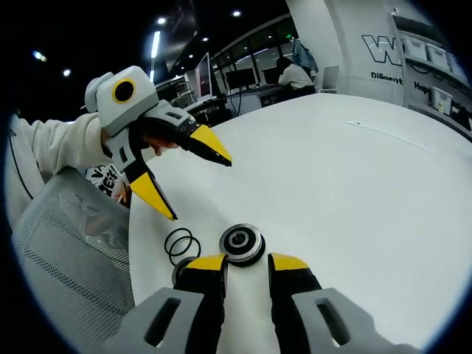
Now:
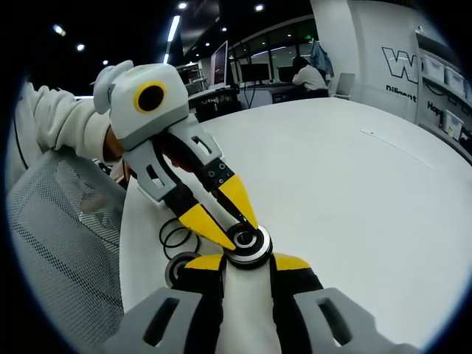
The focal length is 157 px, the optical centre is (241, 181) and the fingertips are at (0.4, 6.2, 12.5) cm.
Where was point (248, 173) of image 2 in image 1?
[242, 177]
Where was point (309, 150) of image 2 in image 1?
[297, 149]
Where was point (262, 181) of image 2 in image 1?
[255, 183]
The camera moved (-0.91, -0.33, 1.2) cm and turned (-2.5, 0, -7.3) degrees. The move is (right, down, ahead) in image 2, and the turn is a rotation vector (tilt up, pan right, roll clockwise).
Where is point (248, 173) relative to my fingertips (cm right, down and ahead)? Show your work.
Same point in image 1: (242, 177)
Lens distortion: small
Without the rotation = (242, 177) rotated by (2.5, 0, 7.3) degrees = (243, 170)
Shift in x = 243 - 248 = -5 px, too small to triangulate
Depth by eye ≈ 23.8 cm
Right of the camera = (x - centre x) · depth / focal length = (248 - 241) · 23.8 / 157 = 1.1 cm
Down from the camera = (y - centre y) · depth / focal length = (173 - 181) · 23.8 / 157 = -1.2 cm
Offset = (right, down, depth) - fingertips = (1.1, -1.2, 23.8) - (0.4, 6.2, 12.5) = (0.7, -7.4, 11.3) cm
Between the fingers? no
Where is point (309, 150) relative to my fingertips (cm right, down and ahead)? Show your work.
Same point in image 1: (297, 149)
Lens distortion: small
Without the rotation = (297, 149) rotated by (2.5, 0, 7.3) degrees = (302, 149)
Shift in x = 302 - 309 = -7 px, too small to triangulate
Depth by eye ≈ 26.9 cm
Right of the camera ≈ 12.6 cm
Down from the camera ≈ -5.8 cm
Offset = (right, down, depth) - fingertips = (12.6, -5.8, 26.9) - (0.4, 6.2, 12.5) = (12.2, -12.0, 14.4) cm
Between the fingers? no
